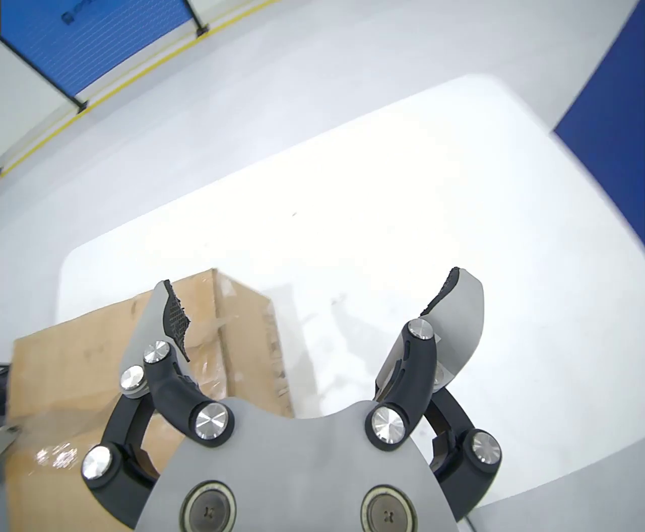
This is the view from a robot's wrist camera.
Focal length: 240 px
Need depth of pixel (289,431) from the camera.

Pixel (289,431) sits about 58 mm away.

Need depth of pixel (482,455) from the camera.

Pixel (482,455) sits about 62 mm away.

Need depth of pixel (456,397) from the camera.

Pixel (456,397) sits about 285 mm away.

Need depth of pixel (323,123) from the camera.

Pixel (323,123) sits about 1356 mm away.

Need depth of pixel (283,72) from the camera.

Pixel (283,72) sits about 1608 mm away.

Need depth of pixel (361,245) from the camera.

Pixel (361,245) sits about 380 mm away.

